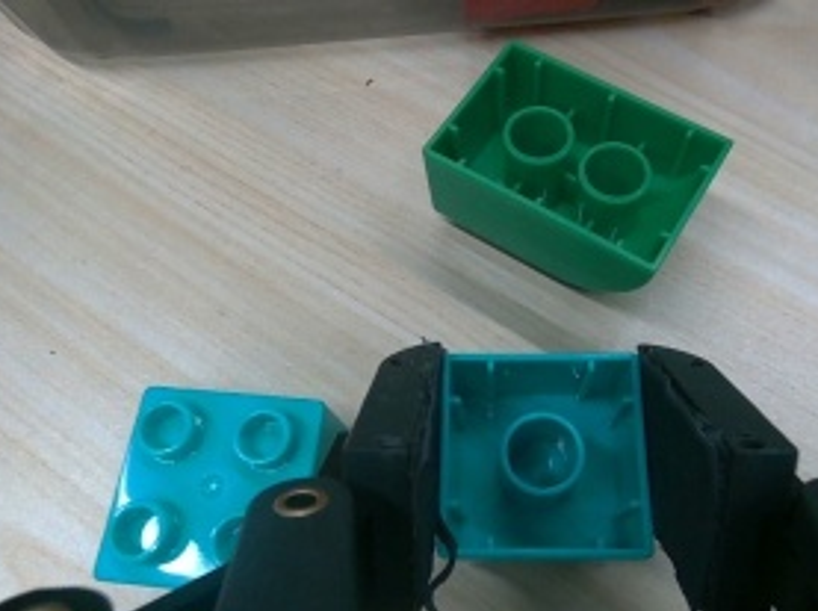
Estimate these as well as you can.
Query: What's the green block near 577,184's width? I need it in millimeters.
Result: ~47 mm
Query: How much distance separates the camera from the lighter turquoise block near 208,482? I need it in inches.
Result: ~4.0 in
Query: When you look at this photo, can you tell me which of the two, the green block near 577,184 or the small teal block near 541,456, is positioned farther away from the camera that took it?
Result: the green block
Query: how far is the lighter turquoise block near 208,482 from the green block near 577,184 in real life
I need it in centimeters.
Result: ~8.2 cm
